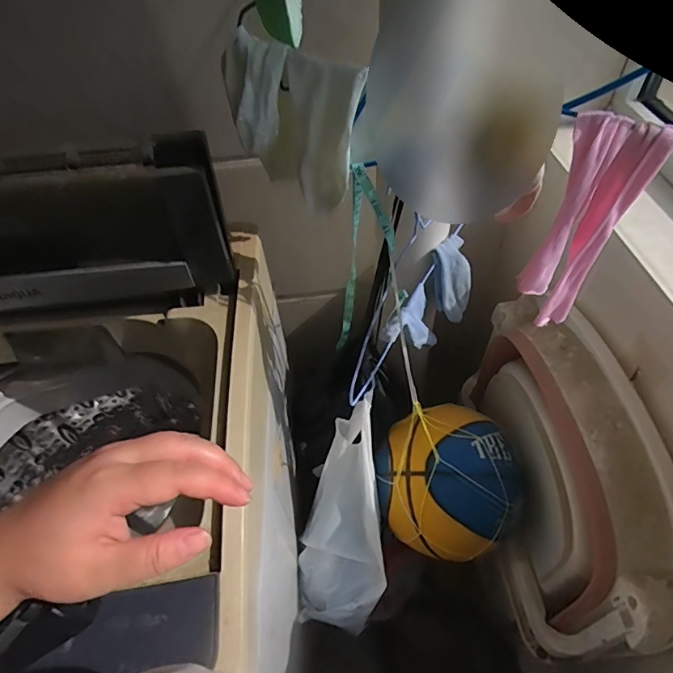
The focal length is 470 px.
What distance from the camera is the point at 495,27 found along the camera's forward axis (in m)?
0.620

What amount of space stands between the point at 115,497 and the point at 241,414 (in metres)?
0.258

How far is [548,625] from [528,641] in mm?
85

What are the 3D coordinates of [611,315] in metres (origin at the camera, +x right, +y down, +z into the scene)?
(0.327, -0.024, 0.563)

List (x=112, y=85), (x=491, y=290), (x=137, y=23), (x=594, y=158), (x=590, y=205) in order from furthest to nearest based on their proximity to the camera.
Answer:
(x=491, y=290) → (x=112, y=85) → (x=137, y=23) → (x=590, y=205) → (x=594, y=158)

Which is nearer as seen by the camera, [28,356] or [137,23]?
[137,23]

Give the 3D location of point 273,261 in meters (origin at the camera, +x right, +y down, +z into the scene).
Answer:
(-0.112, -0.134, 0.847)

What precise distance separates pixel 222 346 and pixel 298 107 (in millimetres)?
271

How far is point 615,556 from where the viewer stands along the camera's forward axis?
1.725ft

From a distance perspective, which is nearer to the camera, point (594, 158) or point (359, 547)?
point (594, 158)

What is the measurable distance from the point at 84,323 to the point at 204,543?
0.490 meters

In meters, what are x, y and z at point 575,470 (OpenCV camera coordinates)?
(0.293, 0.164, 0.580)

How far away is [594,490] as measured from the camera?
1.810 feet

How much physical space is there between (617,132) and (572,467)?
1.313ft

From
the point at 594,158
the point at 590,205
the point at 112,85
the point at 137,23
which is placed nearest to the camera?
the point at 594,158

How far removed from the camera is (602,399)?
573 millimetres

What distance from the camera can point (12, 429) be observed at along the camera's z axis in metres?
0.744

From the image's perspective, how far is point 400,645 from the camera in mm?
1028

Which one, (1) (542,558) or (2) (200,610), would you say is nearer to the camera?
(2) (200,610)

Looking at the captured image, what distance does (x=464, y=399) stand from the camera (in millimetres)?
933

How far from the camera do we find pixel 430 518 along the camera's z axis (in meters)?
0.641

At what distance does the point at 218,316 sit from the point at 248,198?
254 millimetres

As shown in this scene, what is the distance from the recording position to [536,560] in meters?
0.703
